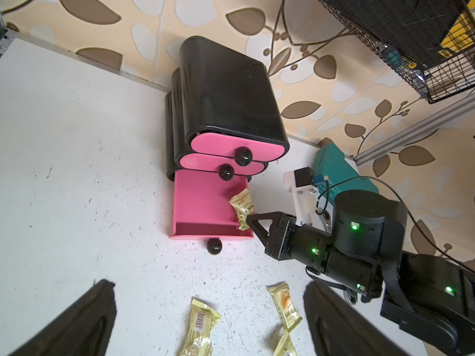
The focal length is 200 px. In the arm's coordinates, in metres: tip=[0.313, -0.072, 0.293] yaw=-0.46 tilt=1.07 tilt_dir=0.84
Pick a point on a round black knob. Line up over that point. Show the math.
Round black knob: at (243, 153)
Going straight down, the gripper lands at: (133, 298)
Gap right in the picture ≈ 0.115 m
Gap up in the picture ≈ 0.193 m
Picture right, in the arm's axes = (cos(yaw), sin(yaw)) = (cos(-0.46), sin(-0.46)) = (0.896, -0.444)
Picture up, in the arm's axes = (-sin(yaw), cos(yaw)) = (0.444, 0.896)
Move = gap right · picture right + gap up · picture up = 0.115 · (0.896, -0.444) + 0.193 · (0.444, 0.896) = (0.189, 0.122) m
Target = tip + move = (0.313, -0.072) + (0.189, 0.122) = (0.502, 0.050) m
Distance to move = √(0.189² + 0.122²) = 0.225 m
Lined up already (within 0.02 m)? 0.225 ≥ 0.02, so no
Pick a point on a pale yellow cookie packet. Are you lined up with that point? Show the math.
Pale yellow cookie packet: at (290, 318)
Going straight down, the gripper lands at: (133, 298)
Gap right in the picture ≈ 0.317 m
Gap up in the picture ≈ -0.032 m
Picture right, in the arm's axes = (cos(yaw), sin(yaw)) = (cos(-0.46), sin(-0.46)) = (0.896, -0.444)
Picture up, in the arm's axes = (-sin(yaw), cos(yaw)) = (0.444, 0.896)
Move = gap right · picture right + gap up · picture up = 0.317 · (0.896, -0.444) + (-0.032) · (0.444, 0.896) = (0.270, -0.169) m
Target = tip + move = (0.313, -0.072) + (0.270, -0.169) = (0.583, -0.241) m
Distance to move = √(0.270² + (-0.169)²) = 0.319 m
Lined up (within 0.02 m)? 0.319 ≥ 0.02, so no
